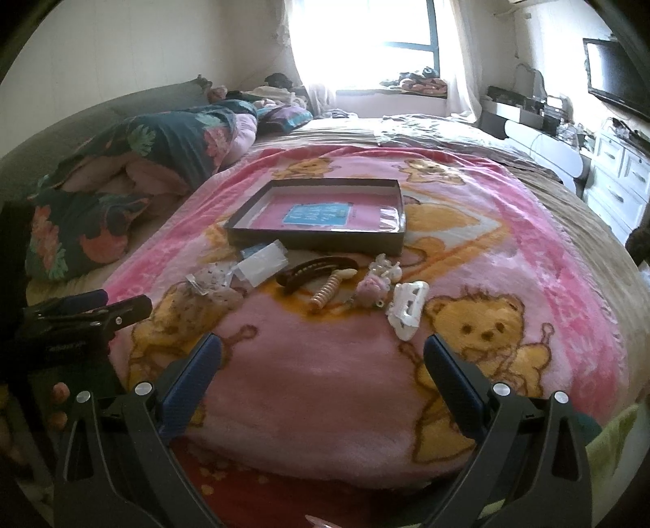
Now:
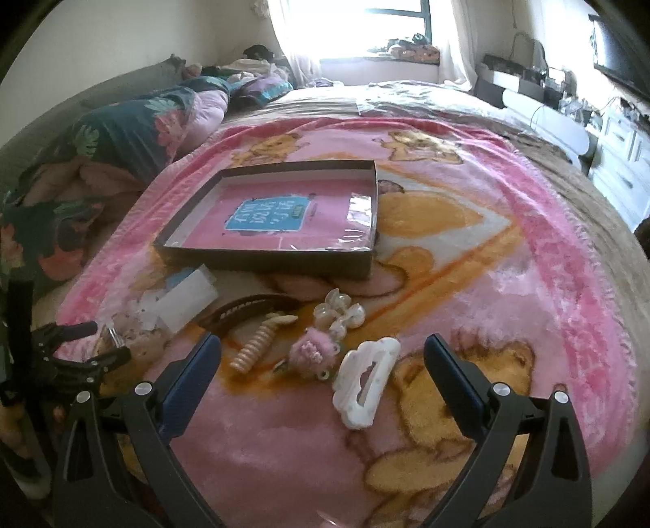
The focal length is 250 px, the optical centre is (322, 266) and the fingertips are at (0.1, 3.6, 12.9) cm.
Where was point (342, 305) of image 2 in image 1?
[388, 264]
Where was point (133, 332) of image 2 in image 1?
[215, 285]
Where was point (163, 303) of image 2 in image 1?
[240, 266]
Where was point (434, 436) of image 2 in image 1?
[460, 345]
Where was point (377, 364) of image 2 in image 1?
[416, 294]
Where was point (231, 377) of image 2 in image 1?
[309, 311]
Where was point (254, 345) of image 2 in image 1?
[327, 288]
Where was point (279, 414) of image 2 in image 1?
[347, 333]
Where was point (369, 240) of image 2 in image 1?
[400, 230]
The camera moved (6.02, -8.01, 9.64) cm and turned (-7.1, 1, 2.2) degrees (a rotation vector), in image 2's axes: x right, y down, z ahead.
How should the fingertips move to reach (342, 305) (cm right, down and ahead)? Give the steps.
In image 1: (388, 264)
Lens distortion: small
Corrected for the turn = (388, 264) rotated by (7.1, -1, -2.2) degrees = (383, 230)
Shift in y = 230 − 305 = -75 px
Pixels from centre = 230 − 266 = -36 px
Depth = (focal length × move down − pixels from centre × move ahead) ÷ shift = (250 × (-8.01) − (-36) × 9.64) ÷ (-75) = (-2002.5 − (-347.04)) ÷ (-75) = -1655.46 ÷ (-75) = 22.1 cm
Right of the camera = (x − centre x) × depth ÷ focal length = (342 − 322) × 22.1 ÷ 250 = 1.8 cm
Down from the camera = (y − centre y) × depth ÷ focal length = (305 − 266) × 22.1 ÷ 250 = 3.4 cm
From the fingertips = (right, down, depth) − fingertips = (1.8, 3.4, 22.1) − (0.1, 3.6, 12.9) = (1.7, -0.2, 9.2) cm
If I closed now, would that point be between the fingertips? no
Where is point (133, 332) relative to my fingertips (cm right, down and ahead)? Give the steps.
In image 1: (215, 285)
Lens distortion: too large to triangulate
Estimated depth ≈ 20.8 cm
Right of the camera ≈ -20.6 cm
Down from the camera ≈ 7.2 cm
From the fingertips = (right, down, depth) − fingertips = (-20.6, 7.2, 20.8) − (0.1, 3.6, 12.9) = (-20.7, 3.6, 7.9) cm
If I closed now, would that point be between the fingertips? no
